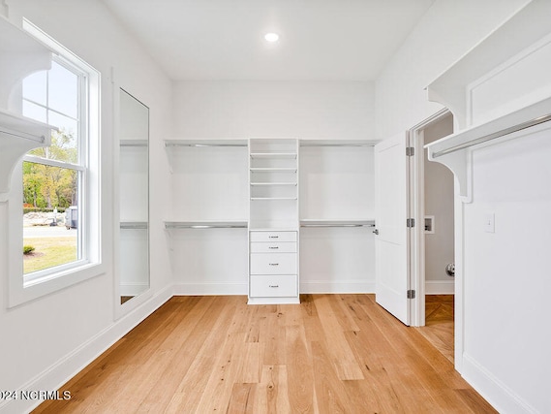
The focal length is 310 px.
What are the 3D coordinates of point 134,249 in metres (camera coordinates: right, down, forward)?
(-1.35, 0.41, 2.99)

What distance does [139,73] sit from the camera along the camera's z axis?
10.3ft

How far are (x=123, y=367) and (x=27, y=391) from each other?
560 millimetres

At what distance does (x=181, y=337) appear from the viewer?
272cm

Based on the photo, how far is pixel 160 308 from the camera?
138 inches

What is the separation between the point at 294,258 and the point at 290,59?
2250mm

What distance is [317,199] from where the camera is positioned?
403 cm

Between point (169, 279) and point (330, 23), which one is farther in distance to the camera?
point (169, 279)

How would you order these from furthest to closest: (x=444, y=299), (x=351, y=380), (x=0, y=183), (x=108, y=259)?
1. (x=444, y=299)
2. (x=108, y=259)
3. (x=351, y=380)
4. (x=0, y=183)

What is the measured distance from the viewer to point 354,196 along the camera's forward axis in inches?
158

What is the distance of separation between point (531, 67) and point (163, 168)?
3.51 metres

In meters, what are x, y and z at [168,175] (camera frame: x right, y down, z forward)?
(-1.35, -0.39, 3.95)

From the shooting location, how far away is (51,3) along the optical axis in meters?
1.96

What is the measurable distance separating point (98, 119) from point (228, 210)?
1934 mm

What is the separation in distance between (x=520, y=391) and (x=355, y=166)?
2907 mm

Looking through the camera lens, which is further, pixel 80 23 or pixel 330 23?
pixel 330 23

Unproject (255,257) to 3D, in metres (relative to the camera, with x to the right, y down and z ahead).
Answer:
(-0.23, 0.59, 3.60)

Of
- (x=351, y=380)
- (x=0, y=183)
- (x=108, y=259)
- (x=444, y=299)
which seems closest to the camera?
(x=0, y=183)

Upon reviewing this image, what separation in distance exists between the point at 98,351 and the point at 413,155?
3.17m

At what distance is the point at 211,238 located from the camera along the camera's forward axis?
4.03 meters

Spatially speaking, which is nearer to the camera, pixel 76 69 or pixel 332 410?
pixel 332 410

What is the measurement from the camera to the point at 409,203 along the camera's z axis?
2.93 m

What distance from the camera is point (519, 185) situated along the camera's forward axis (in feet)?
4.98
